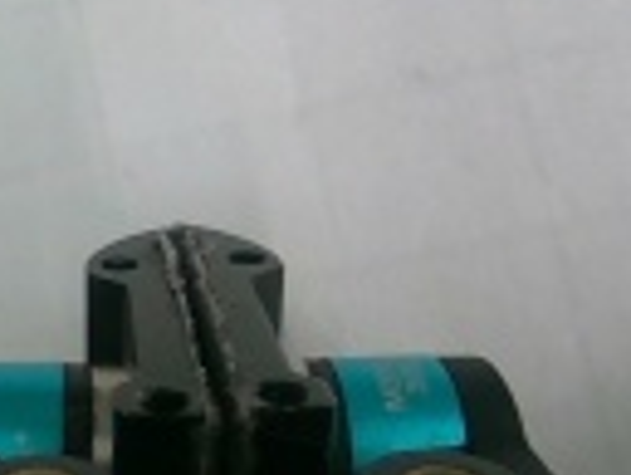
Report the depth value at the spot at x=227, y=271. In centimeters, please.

9.3 centimeters

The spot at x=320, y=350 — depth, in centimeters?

12.4 centimeters

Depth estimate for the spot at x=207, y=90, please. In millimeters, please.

125 millimeters

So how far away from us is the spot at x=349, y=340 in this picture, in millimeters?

124 millimeters

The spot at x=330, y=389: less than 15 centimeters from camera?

yes

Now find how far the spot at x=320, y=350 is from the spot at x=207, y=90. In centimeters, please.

3.3 centimeters

